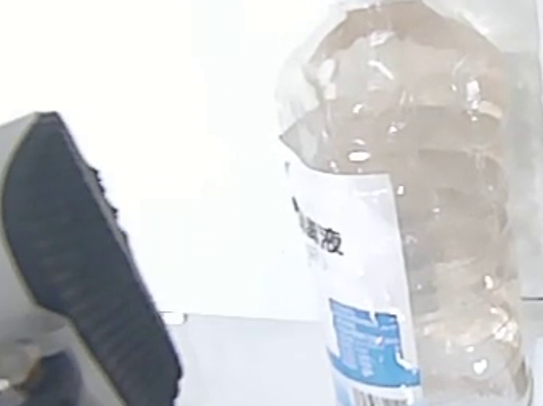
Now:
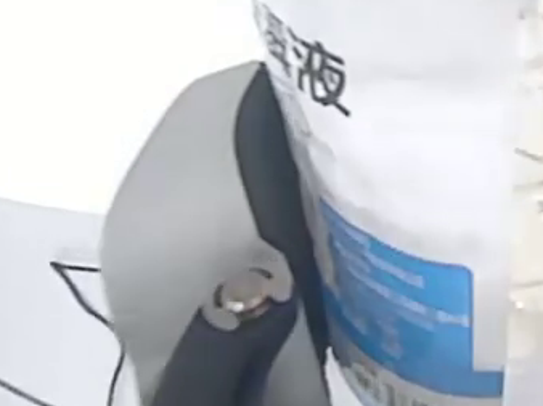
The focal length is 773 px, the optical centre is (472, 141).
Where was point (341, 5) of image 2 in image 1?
moved
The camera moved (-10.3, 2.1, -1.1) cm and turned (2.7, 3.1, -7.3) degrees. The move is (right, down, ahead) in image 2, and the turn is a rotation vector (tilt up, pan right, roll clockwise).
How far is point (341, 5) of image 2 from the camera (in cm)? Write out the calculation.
Same point in image 1: it moved, so can't triangulate
Depth by eye ~ 7.6 cm
